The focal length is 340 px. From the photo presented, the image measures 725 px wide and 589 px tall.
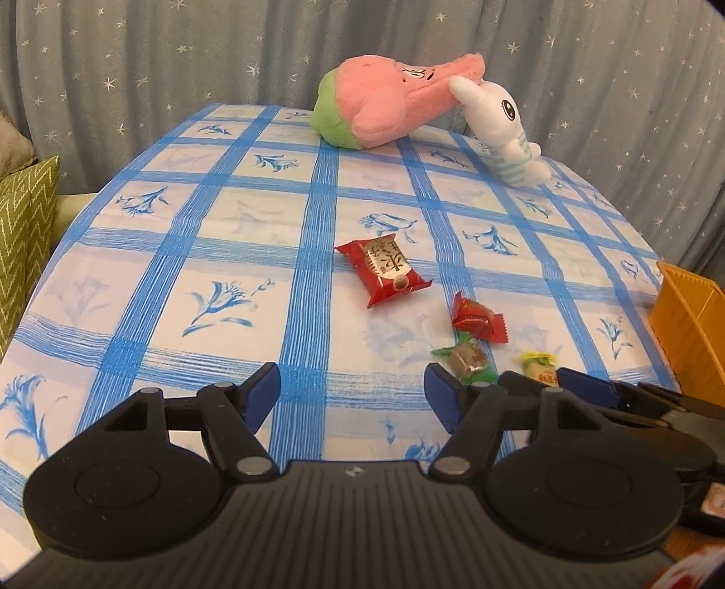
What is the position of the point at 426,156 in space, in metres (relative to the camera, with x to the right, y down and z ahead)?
(0.107, -0.192, 0.464)

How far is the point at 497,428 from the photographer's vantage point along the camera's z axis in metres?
0.074

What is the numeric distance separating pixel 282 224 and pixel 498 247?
20.9 cm

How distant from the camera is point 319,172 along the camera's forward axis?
1.204 ft

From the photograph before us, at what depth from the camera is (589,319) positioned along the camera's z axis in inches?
10.49

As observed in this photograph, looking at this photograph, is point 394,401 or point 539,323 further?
point 539,323

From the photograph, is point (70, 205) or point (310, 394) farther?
point (70, 205)

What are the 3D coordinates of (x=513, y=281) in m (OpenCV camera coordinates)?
(0.145, -0.005, 0.285)

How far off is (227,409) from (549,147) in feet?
2.835

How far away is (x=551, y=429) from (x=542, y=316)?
225mm

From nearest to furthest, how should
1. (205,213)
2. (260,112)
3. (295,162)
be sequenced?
(205,213)
(295,162)
(260,112)

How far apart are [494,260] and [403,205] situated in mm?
110

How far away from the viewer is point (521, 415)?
8.3 centimetres

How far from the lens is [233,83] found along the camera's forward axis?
21.65 inches

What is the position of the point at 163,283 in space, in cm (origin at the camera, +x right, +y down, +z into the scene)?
(-13.7, -0.3, 21.9)

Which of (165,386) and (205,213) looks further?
(205,213)

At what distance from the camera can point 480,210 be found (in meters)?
0.368

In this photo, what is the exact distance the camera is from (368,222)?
307mm

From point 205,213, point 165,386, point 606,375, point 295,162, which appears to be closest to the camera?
point 165,386

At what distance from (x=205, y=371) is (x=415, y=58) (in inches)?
23.78

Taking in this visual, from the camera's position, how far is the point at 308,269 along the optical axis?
10.00 inches

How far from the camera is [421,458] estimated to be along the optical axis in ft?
0.540

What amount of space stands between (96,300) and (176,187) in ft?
0.518
